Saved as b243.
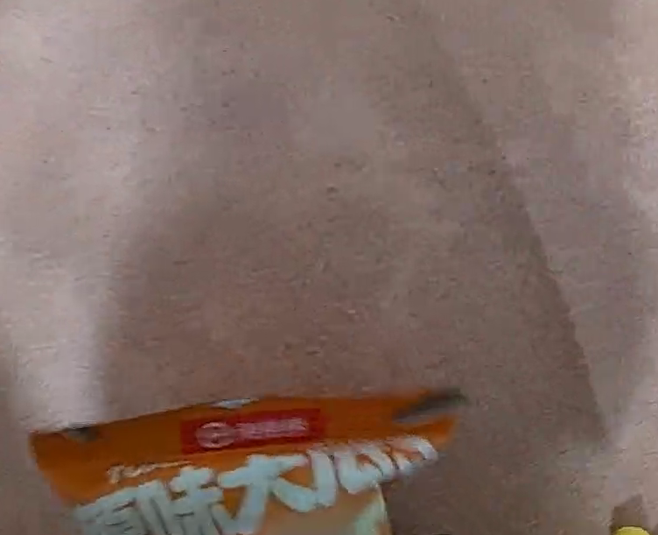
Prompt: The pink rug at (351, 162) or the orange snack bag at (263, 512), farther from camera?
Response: The pink rug is deeper.

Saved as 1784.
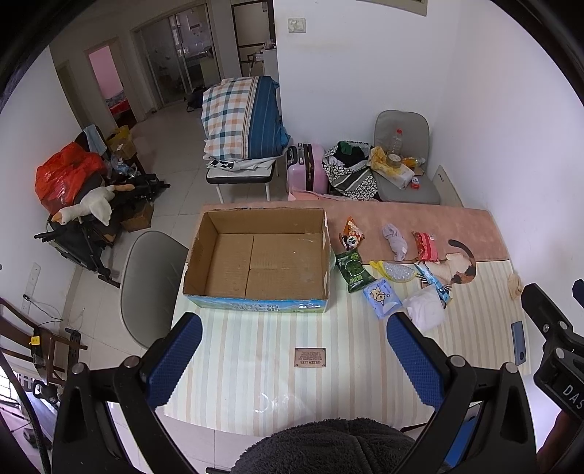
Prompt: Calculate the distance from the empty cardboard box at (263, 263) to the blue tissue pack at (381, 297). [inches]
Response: ~13.2 in

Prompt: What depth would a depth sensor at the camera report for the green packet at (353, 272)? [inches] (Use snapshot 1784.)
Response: 22.2 in or so.

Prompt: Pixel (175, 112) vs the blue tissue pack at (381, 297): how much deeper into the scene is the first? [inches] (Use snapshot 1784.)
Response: Close to 100.0 in.

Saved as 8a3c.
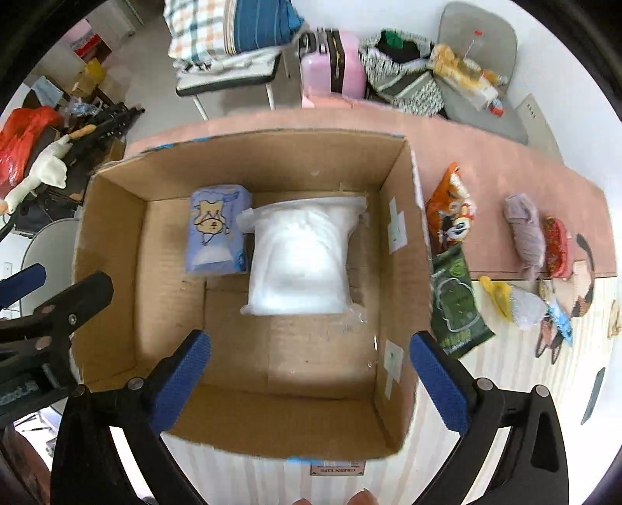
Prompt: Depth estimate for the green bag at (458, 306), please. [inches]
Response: 8.5 in, roughly.

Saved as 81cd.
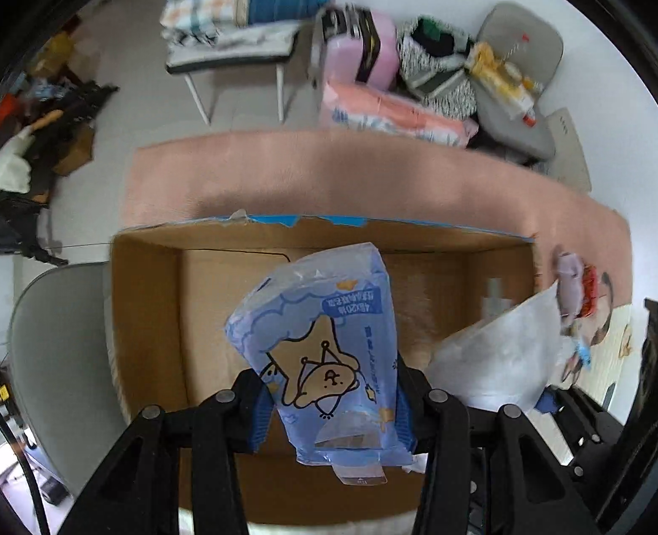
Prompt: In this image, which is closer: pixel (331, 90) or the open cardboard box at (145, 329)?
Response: The open cardboard box at (145, 329), by the look of it.

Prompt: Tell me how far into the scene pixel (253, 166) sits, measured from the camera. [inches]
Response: Roughly 10.2 in.

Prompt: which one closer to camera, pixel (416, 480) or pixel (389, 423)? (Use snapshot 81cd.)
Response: Pixel (389, 423) sits closer.

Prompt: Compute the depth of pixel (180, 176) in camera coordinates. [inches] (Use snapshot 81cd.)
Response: Around 9.8 in.

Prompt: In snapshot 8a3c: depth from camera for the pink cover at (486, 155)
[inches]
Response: Approximately 10.6 in.

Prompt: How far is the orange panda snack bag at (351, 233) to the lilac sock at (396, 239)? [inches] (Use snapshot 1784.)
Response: It's about 5.5 in.

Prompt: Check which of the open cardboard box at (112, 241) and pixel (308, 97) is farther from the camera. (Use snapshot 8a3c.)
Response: Looks like pixel (308, 97).

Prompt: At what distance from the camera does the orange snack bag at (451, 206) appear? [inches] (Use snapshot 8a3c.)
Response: Its depth is about 9.0 in.

